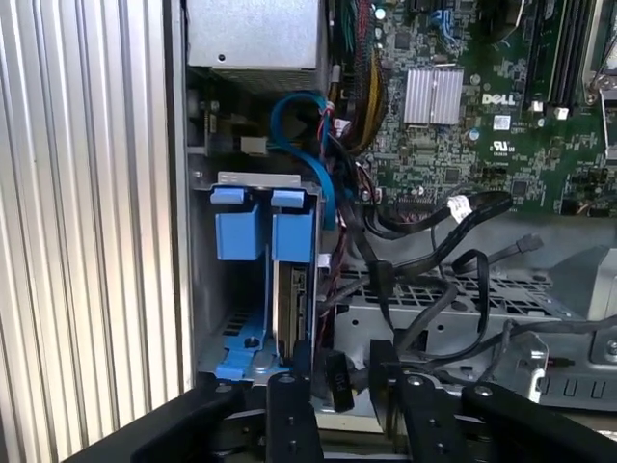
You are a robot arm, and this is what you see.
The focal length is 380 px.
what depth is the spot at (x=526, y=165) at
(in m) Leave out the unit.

0.318

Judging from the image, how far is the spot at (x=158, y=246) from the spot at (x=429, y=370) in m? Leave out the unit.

0.274

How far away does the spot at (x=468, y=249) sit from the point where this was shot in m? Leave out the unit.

0.342

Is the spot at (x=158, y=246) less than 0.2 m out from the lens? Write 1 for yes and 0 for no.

0

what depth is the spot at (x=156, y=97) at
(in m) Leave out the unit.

0.347

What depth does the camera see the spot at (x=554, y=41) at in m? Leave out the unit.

0.274

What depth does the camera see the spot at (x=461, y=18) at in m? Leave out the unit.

0.295

